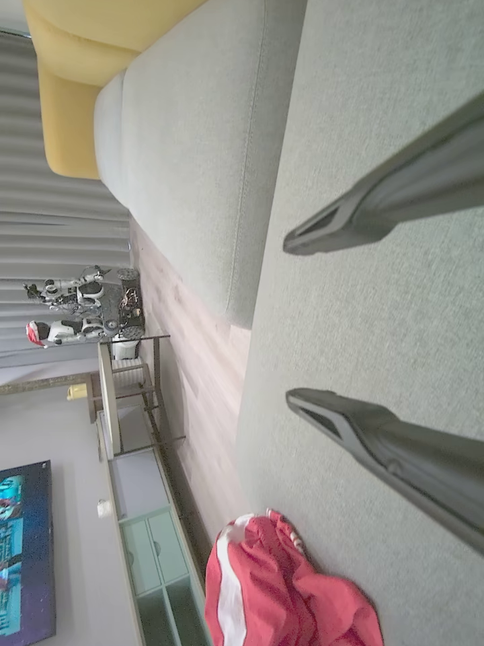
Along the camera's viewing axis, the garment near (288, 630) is 12.2 inches out.
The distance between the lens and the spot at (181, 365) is 88.2 inches.
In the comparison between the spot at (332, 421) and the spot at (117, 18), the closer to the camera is the spot at (332, 421).
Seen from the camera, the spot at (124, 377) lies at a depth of 130.7 inches.
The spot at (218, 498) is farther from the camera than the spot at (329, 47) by 61.4 inches.
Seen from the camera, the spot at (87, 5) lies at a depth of 32.3 inches.
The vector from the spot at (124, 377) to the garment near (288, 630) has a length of 127.8 inches.
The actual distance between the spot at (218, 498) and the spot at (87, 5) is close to 80.3 inches.
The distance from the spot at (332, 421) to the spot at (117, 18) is 47.4 inches.
